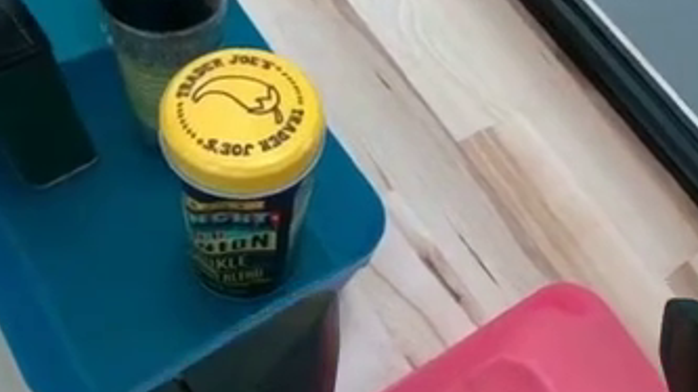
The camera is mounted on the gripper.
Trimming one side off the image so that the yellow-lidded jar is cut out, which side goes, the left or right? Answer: left
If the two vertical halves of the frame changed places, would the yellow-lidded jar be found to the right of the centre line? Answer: yes
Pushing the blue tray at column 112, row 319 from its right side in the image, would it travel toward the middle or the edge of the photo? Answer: the edge
